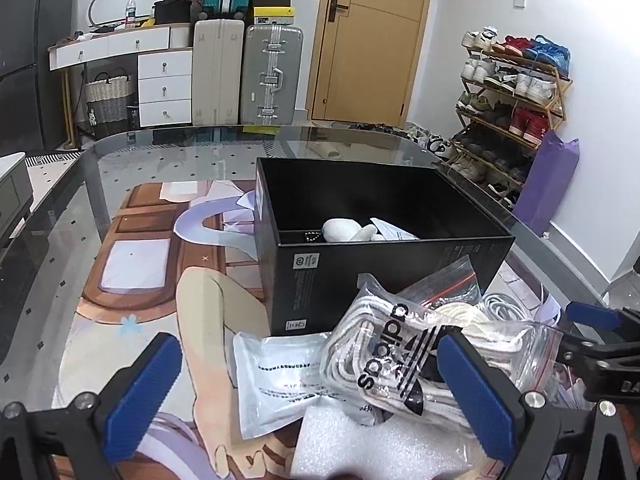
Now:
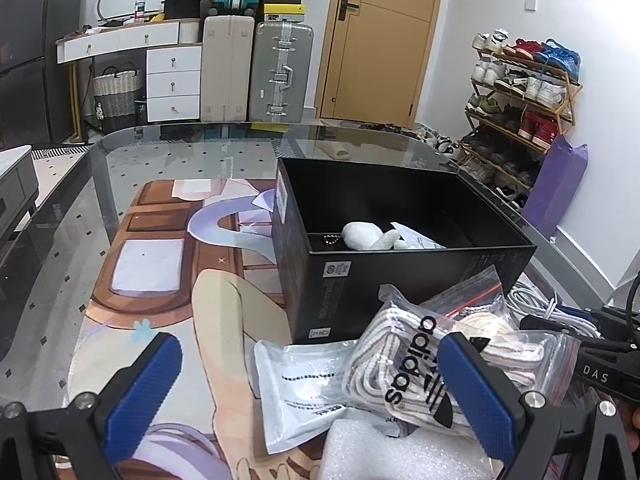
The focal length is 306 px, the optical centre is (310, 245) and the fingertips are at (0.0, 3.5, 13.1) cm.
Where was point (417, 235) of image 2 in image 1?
[396, 229]
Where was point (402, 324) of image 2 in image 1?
[375, 310]
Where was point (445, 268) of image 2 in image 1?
[418, 259]
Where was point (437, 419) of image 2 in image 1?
[408, 405]
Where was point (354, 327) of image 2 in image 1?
[331, 318]
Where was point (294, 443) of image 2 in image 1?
[268, 429]
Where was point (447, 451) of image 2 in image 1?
[421, 440]
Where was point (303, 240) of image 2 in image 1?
[273, 234]
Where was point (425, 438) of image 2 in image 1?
[398, 426]
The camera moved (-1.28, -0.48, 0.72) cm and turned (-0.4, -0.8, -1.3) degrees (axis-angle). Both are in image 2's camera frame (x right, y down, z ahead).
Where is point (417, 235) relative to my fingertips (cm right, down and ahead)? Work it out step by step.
In image 1: (396, 229)
Lens distortion: too large to triangulate
Depth by eye: about 26.4 cm
Right of the camera: about 9.7 cm
Down from the camera: about -1.0 cm
Offset = (right, down, depth) - fingertips = (9.7, -1.0, 26.4) - (0.0, 3.5, 13.1) = (9.7, -4.5, 13.3) cm
Between the fingers? no
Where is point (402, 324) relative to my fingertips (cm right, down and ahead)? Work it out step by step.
In image 1: (375, 310)
Lens distortion: too large to triangulate
Depth by eye: about 14.1 cm
Right of the camera: about 4.5 cm
Down from the camera: about 3.8 cm
Offset = (right, down, depth) - fingertips = (4.5, 3.8, 14.1) - (0.0, 3.5, 13.1) = (4.5, 0.3, 1.0) cm
Between the fingers? maybe
